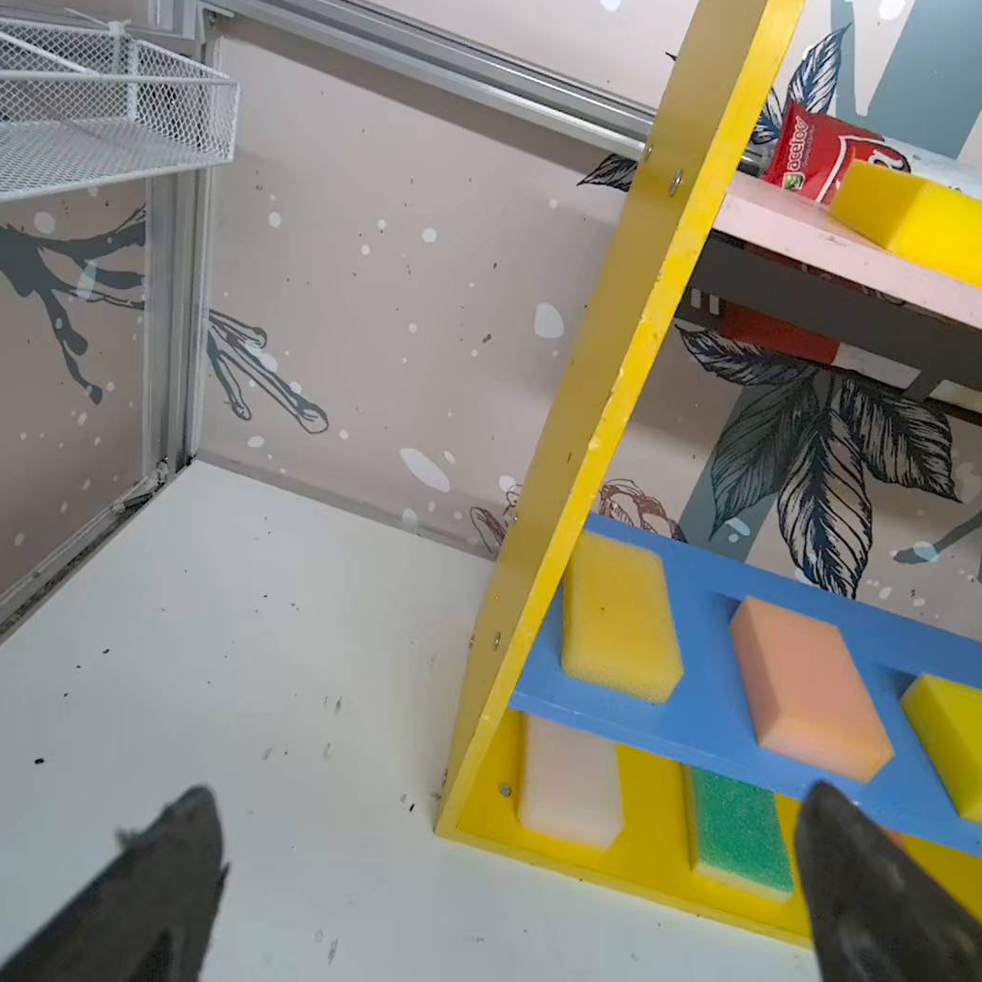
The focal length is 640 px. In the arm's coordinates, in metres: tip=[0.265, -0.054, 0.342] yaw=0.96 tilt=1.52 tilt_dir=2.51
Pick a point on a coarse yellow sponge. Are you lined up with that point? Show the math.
Coarse yellow sponge: pixel (624, 656)
Going straight down, the gripper lands: below the picture
Error right in the picture ≈ 0.131 m
Error up in the picture ≈ 0.215 m
Picture right, in the arm's axes = (cos(yaw), sin(yaw)) = (cos(0.96), sin(0.96)) = (0.574, 0.819)
Picture up, in the arm's axes = (-sin(yaw), cos(yaw)) = (-0.819, 0.574)
Move = error right · picture right + error up · picture up = 0.131 · (0.574, 0.819) + 0.215 · (-0.819, 0.574) = (-0.101, 0.231) m
Target = tip + move = (0.265, -0.054) + (-0.101, 0.231) = (0.164, 0.177) m
Length of the move = √((-0.101)² + 0.231²) = 0.252 m
Lined up (within 0.02 m)? 0.252 ≥ 0.02, so no
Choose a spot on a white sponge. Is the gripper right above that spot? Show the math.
White sponge: pixel (568, 809)
Going straight down, the gripper lands: below the picture
Error right in the picture ≈ 0.142 m
Error up in the picture ≈ 0.207 m
Picture right, in the arm's axes = (cos(yaw), sin(yaw)) = (cos(0.96), sin(0.96)) = (0.574, 0.819)
Picture up, in the arm's axes = (-sin(yaw), cos(yaw)) = (-0.819, 0.574)
Move = error right · picture right + error up · picture up = 0.142 · (0.574, 0.819) + 0.207 · (-0.819, 0.574) = (-0.088, 0.235) m
Target = tip + move = (0.265, -0.054) + (-0.088, 0.235) = (0.177, 0.181) m
Length of the move = √((-0.088)² + 0.235²) = 0.251 m
Lined up (within 0.02 m)? 0.251 ≥ 0.02, so no
